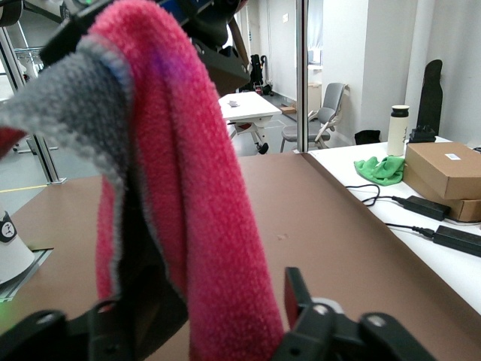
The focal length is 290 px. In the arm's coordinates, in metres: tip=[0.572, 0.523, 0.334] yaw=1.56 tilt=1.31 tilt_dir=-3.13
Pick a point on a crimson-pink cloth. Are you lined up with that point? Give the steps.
Crimson-pink cloth: at (194, 195)
Spot straight below the gripper: below the picture
Gap right in the picture ≈ -0.002 m
Gap up in the picture ≈ -0.029 m (as if seen from straight overhead; perspective puts the point's pixel above the landing spot)
Picture right, in the arm's axes = (cos(yaw), sin(yaw)) = (cos(1.56), sin(1.56)) = (0.011, 1.000)
Picture up, in the arm's axes = (-sin(yaw), cos(yaw)) = (-1.000, 0.011)
Move = gap right × picture right + gap up × picture up = -0.002 × (0.011, 1.000) + (-0.029) × (-1.000, 0.011) = (0.029, -0.002) m
Goal = tip + move = (0.572, 0.523) + (0.029, -0.002) = (0.601, 0.521) m
Length of the move = √(0.029² + (-0.002)²) = 0.029 m
Lined up (within 0.02 m)? 0.029 ≥ 0.02, so no
